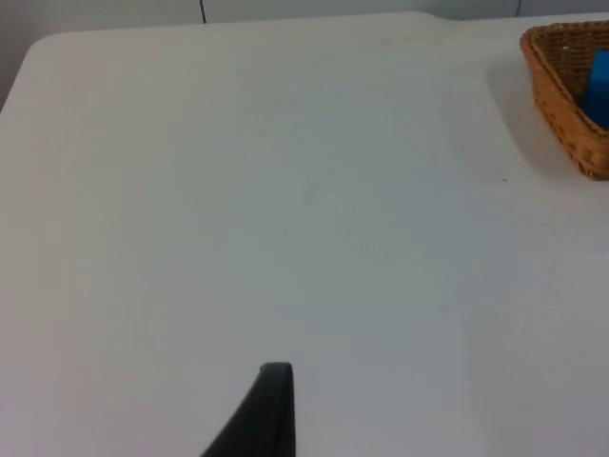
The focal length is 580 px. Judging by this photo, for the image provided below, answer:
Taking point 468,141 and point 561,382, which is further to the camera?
point 468,141

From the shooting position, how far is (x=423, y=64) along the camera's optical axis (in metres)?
0.68

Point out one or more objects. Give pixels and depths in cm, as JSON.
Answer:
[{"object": "basket", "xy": [560, 105], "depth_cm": 53.1}]

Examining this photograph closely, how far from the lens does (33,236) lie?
0.51 meters

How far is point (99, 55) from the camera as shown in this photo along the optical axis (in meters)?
0.70

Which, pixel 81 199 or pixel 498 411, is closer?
pixel 498 411

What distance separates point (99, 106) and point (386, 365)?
1.391 feet

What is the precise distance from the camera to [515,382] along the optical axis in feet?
1.36

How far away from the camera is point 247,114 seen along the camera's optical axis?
0.62 metres

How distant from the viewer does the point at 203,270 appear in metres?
0.48

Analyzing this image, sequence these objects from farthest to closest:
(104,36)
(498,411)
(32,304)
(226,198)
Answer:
1. (104,36)
2. (226,198)
3. (32,304)
4. (498,411)

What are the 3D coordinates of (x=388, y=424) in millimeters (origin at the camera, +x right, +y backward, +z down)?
(54, -396, 125)

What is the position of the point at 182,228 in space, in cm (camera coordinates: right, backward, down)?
(-11.1, -51.6, -0.9)

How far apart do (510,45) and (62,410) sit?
0.61 meters

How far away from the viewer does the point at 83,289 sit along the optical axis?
1.552 feet

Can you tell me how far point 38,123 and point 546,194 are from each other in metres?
0.51

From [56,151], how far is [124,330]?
0.24m

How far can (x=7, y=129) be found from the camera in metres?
0.61
